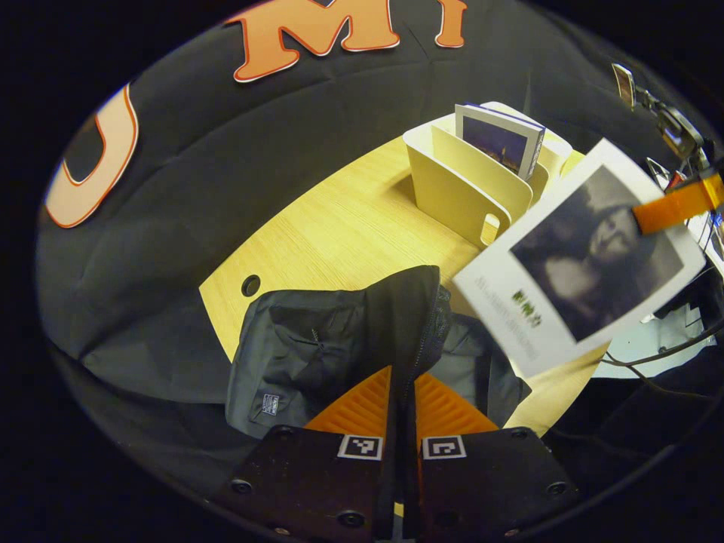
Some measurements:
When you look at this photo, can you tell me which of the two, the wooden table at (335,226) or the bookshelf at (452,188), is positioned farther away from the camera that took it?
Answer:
The wooden table is further away.
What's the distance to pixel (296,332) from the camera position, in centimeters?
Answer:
The depth is 34.1 cm.
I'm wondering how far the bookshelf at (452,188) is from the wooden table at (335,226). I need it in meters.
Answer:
Looks like 0.281 m.
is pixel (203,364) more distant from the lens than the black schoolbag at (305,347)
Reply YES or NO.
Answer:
YES
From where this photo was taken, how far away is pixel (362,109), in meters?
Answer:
Depth: 0.476 m.
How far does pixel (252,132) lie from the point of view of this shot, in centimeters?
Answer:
37.5 cm or so.
